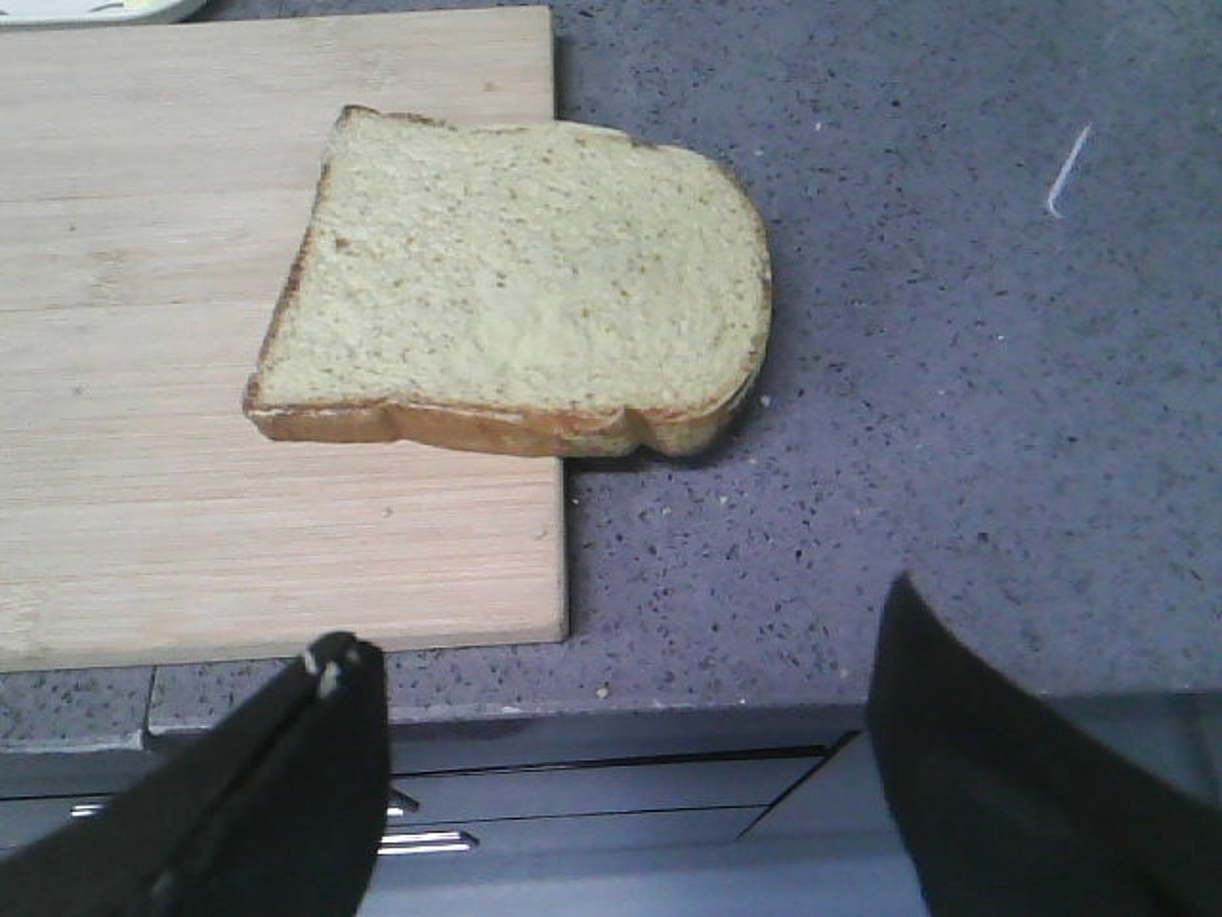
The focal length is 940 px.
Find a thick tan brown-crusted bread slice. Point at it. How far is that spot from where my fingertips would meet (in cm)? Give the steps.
Where the fingertips would meet: pixel (629, 694), depth ~ 11.7 cm
Thick tan brown-crusted bread slice: pixel (531, 287), depth ~ 27.5 cm
Ahead = object depth - fingertip depth = 27.5 - 11.7 = 15.8 cm
Right of the fingertips ~ -2.5 cm
Down from the fingertips ~ -7.6 cm
Distance = sqrt(ahead**2 + right**2 + down**2) = sqrt(15.8**2 + (-2.5)**2 + (-7.6)**2) = 17.7 cm
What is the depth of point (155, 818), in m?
0.075
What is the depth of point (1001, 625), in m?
0.258
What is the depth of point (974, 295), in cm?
31.0
